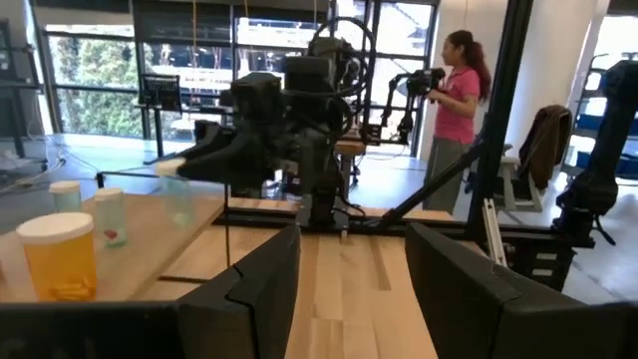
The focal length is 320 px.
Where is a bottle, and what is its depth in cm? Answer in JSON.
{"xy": [110, 195], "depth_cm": 33.1}
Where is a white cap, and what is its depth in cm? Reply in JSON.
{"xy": [52, 228], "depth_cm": 23.7}
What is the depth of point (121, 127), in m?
4.013
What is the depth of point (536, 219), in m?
2.274
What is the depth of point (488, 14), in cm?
366.1
